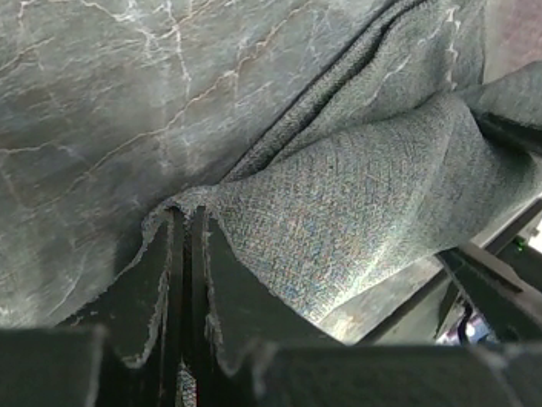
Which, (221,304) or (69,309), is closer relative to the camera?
(221,304)

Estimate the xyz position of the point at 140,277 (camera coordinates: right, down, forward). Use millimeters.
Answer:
(-21, 12, 98)

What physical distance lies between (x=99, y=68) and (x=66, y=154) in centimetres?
2.0

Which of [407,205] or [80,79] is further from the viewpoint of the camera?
[407,205]

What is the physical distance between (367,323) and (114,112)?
29.4 centimetres

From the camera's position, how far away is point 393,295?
0.398 m

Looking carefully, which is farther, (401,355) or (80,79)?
(80,79)

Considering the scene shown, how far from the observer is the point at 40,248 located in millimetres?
131

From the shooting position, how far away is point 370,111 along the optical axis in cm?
21.2

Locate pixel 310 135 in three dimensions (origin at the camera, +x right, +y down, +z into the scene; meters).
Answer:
(0.012, -0.021, 0.190)

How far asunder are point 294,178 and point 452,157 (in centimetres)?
7.8

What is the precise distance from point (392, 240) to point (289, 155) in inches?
1.94

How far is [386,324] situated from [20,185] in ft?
1.115

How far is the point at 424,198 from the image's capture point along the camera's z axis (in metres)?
0.216

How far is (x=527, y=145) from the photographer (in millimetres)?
236

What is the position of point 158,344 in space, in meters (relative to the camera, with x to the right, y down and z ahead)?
(-0.013, 0.016, 0.071)

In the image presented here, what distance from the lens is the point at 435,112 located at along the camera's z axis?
22.6cm

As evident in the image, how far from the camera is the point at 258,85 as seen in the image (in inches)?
6.36

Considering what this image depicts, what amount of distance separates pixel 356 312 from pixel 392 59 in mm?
189

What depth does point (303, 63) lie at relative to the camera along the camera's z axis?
0.567 ft

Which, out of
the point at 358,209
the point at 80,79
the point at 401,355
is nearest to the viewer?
the point at 401,355

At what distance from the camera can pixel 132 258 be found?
0.525ft

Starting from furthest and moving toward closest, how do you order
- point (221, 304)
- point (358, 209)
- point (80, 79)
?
point (358, 209)
point (80, 79)
point (221, 304)
